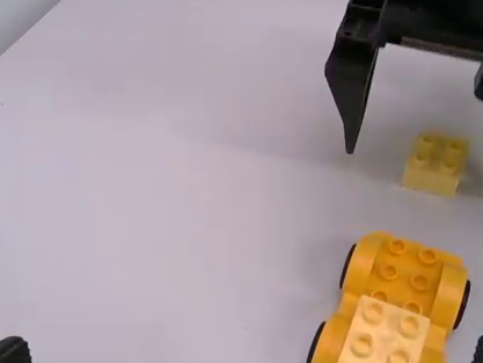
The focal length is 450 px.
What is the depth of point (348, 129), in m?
0.26
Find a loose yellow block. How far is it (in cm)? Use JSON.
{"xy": [436, 162], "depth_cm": 27.5}
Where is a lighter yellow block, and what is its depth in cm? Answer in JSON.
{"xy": [377, 360], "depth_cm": 19.1}
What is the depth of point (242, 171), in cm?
31.7
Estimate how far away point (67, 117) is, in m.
0.38
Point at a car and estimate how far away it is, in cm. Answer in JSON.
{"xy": [407, 271], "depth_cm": 23.2}
